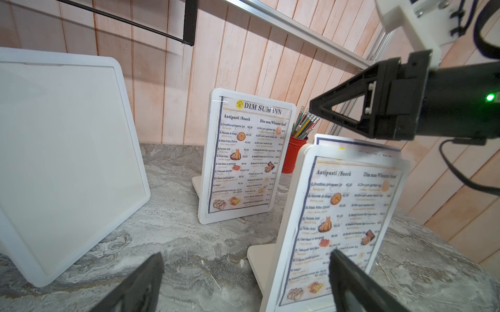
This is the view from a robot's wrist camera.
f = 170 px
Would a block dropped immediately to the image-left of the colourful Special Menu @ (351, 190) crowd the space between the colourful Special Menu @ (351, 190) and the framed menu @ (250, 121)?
Yes
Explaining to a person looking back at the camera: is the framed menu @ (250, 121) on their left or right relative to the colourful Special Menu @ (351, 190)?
Right
